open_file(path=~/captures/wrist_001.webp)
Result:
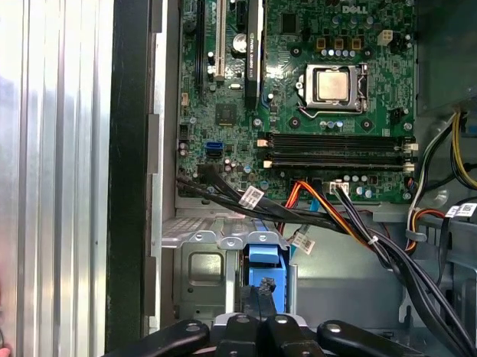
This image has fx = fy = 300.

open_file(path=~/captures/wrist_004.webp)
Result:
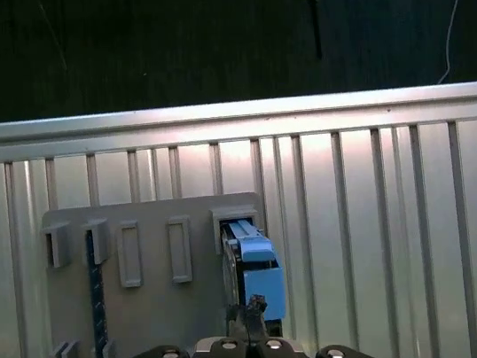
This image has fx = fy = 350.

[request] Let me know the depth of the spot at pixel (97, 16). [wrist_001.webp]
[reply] Approx. 0.332 meters
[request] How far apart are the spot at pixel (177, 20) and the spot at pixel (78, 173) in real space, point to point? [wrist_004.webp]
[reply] Approx. 0.953 meters
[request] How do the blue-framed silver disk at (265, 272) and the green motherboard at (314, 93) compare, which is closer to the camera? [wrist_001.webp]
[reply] The blue-framed silver disk
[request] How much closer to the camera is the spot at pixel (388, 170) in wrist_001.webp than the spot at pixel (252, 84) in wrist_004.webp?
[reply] 0.830 meters
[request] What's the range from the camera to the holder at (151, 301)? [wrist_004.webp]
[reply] Approx. 0.325 meters
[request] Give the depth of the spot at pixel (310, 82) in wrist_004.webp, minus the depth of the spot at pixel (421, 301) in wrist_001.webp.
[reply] 0.944 meters
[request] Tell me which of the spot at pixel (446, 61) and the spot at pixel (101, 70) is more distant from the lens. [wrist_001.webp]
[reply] The spot at pixel (101, 70)
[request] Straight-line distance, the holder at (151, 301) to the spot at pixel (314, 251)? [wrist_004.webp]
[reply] Approx. 0.162 meters
